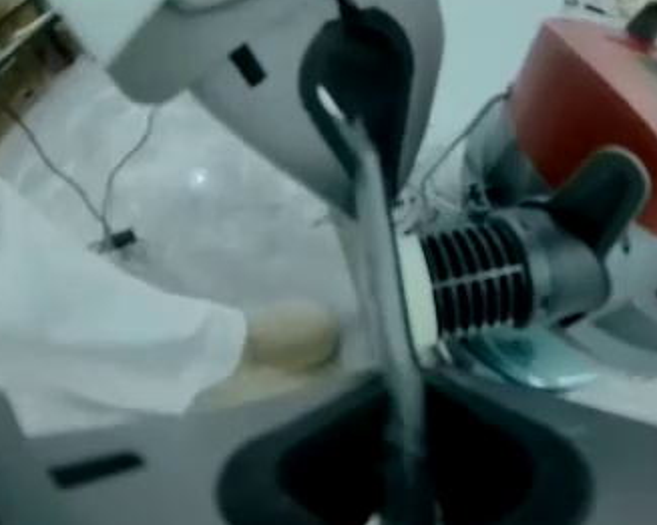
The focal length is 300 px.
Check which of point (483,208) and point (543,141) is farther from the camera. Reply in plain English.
point (483,208)
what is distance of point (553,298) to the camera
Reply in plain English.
Roughly 10.3 cm.
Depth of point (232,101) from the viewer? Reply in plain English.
I'd estimate 8.0 cm.
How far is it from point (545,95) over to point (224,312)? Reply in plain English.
The distance is about 44.5 cm.
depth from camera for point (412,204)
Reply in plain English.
Estimated at 57.2 cm.
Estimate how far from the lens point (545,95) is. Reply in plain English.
Maybe 11.9 cm.
